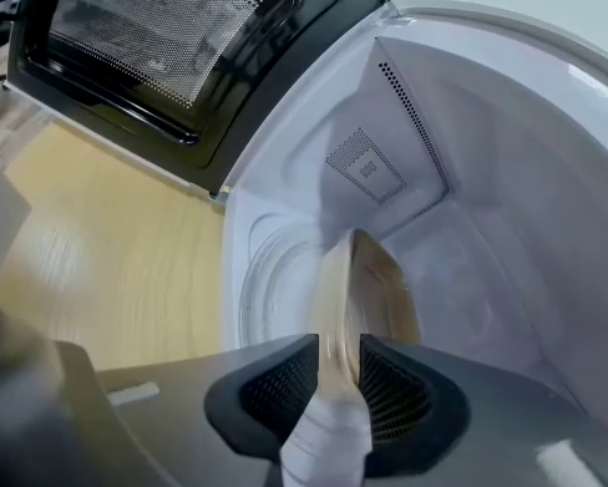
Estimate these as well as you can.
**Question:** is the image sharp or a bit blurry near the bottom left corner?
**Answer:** a bit blurry

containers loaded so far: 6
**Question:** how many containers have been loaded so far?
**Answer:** 6 containers

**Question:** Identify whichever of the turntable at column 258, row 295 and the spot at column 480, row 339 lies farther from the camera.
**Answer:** the spot at column 480, row 339

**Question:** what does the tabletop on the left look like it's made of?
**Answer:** light wood or wood laminate

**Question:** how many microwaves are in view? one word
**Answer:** One

